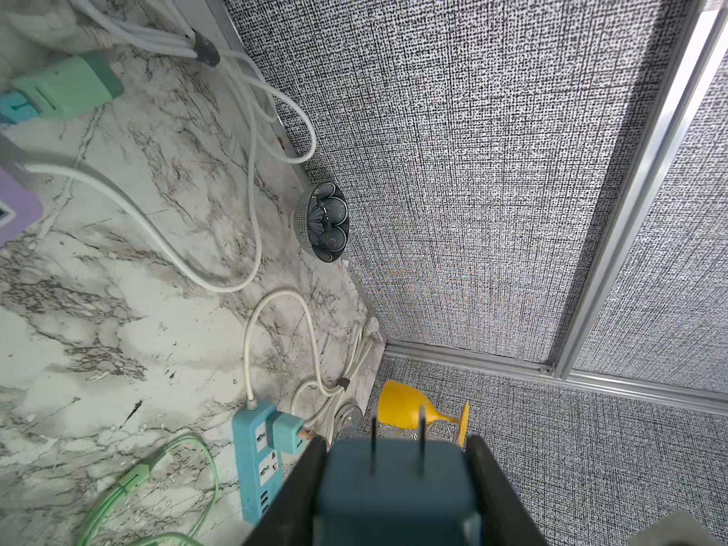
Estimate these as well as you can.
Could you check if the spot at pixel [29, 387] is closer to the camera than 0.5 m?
yes

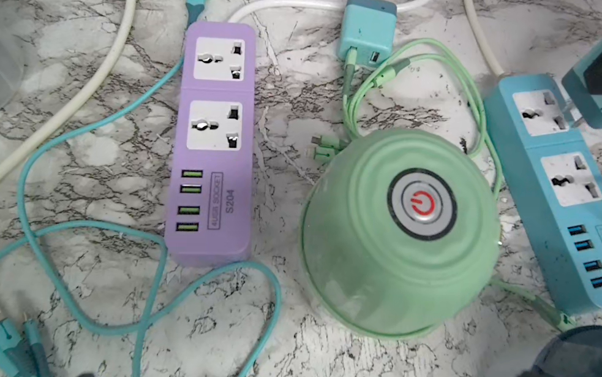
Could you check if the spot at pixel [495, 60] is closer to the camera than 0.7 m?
yes

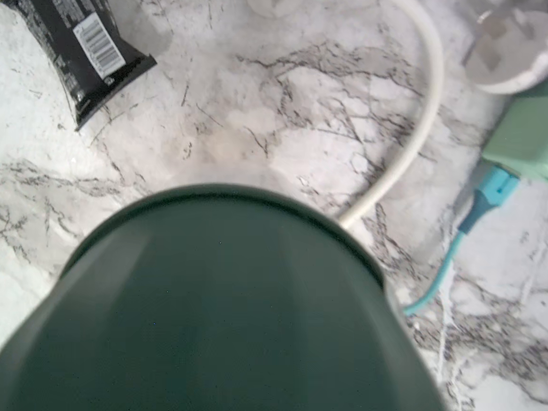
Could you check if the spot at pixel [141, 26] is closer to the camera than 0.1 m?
no

